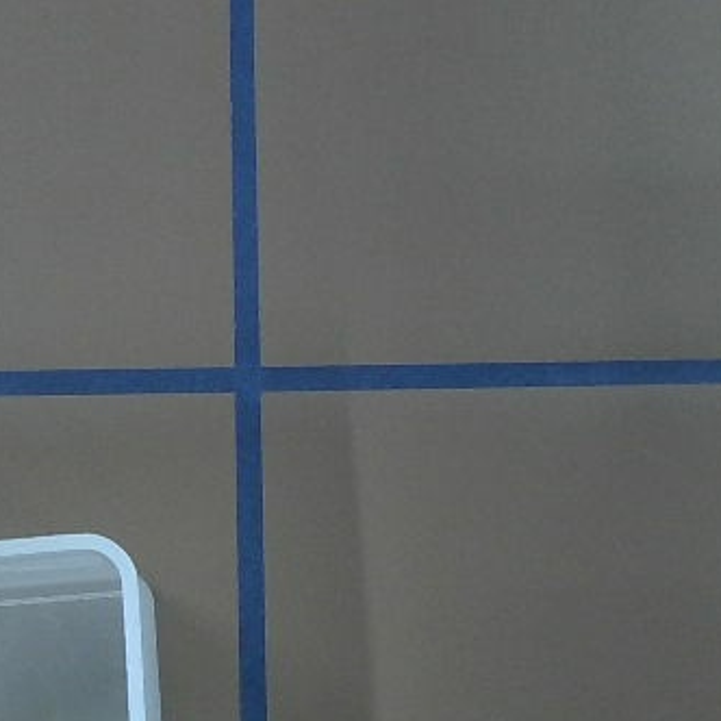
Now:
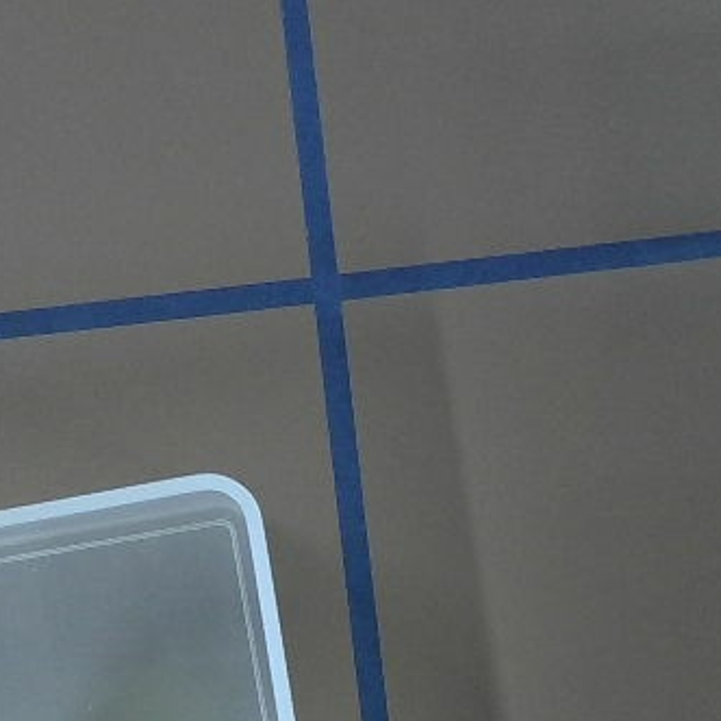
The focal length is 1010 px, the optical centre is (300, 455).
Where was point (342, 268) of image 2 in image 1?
[264, 361]
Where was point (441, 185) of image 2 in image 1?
[365, 294]
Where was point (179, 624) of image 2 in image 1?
[68, 692]
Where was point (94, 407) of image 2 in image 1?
[11, 470]
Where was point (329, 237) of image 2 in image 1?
[254, 332]
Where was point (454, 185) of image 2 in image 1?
[378, 295]
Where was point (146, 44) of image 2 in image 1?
[102, 139]
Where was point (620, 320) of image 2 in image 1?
[524, 435]
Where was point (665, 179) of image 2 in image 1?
[576, 308]
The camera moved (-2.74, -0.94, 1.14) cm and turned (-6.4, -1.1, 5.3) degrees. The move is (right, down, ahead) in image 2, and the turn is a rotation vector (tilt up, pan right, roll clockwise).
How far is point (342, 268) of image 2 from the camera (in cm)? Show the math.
Match in image 1: (264, 361)
Lens distortion: small
Corrected for the turn = (264, 361) rotated by (6.4, 1.1, -5.3) degrees = (269, 249)
Parallax in x = 269 - 342 = -73 px
Pixels from centre = 269 - 300 = -31 px
Depth = (focal length * move right - pixels from centre * move ahead) / parallax = (1010 * (-2.74) - (-31) * 1.14) / (-73) = (-2767.4 - (-35.34)) / (-73) = -2732.06 / (-73) = 37.4 cm
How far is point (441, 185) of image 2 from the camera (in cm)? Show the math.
Match in image 1: (365, 294)
Lens distortion: small
Corrected for the turn = (365, 294) rotated by (6.4, 1.1, -5.3) degrees = (365, 169)
Parallax in x = 365 - 441 = -76 px
Pixels from centre = 365 - 300 = 65 px
Depth = (focal length * move right - pixels from centre * move ahead) / parallax = (1010 * (-2.74) - 65 * 1.14) / (-76) = (-2767.4 - 74.1) / (-76) = -2841.5 / (-76) = 37.4 cm
